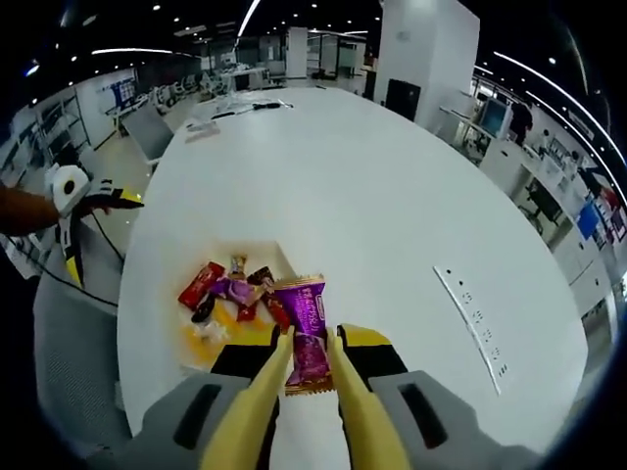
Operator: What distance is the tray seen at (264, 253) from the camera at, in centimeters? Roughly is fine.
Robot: The tray seen at (264, 253) sits 32 cm from the camera.
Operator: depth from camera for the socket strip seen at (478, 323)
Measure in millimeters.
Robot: The camera sees the socket strip seen at (478, 323) at a depth of 246 mm.
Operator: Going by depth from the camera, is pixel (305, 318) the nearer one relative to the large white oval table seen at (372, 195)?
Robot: Yes
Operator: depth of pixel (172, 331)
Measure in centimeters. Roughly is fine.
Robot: The estimated depth of pixel (172, 331) from the camera is 23 cm.
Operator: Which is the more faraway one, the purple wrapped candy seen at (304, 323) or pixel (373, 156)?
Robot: Of the purple wrapped candy seen at (304, 323) and pixel (373, 156), the one with the larger depth is pixel (373, 156).
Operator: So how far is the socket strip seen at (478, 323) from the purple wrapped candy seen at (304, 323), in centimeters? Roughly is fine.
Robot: The segment joining the socket strip seen at (478, 323) and the purple wrapped candy seen at (304, 323) has a length of 33 cm.
